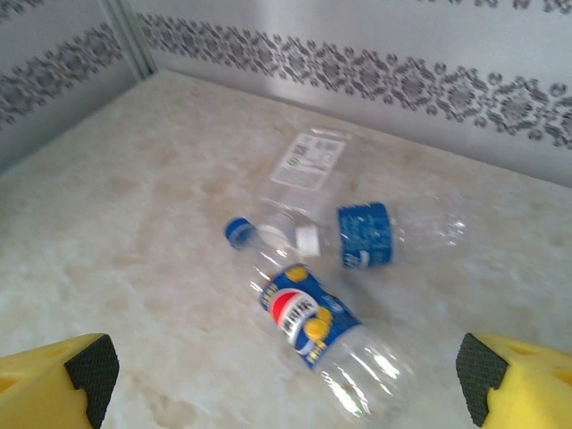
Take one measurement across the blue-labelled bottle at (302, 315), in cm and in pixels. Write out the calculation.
True size ≈ 21.7 cm
Edges: (230, 244), (398, 409)
Size in the image = √((398 − 230)² + (409 − 244)²) = 235 px
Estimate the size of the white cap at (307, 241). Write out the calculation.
True size ≈ 3.1 cm
Edges: (306, 226), (309, 257)
Size in the image = √((309 − 306)² + (257 − 226)²) = 31 px
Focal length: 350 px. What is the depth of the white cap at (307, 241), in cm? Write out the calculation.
Depth = focal length × true size / size in the image = 350 × 3.1 / 31 = 35.0 cm
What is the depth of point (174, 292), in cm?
38.0
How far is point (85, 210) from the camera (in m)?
0.485
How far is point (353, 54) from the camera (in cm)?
46.2
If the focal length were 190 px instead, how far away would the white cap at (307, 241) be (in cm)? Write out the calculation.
Depth = focal length × true size / size in the image = 190 × 3.1 / 31 = 19.0 cm
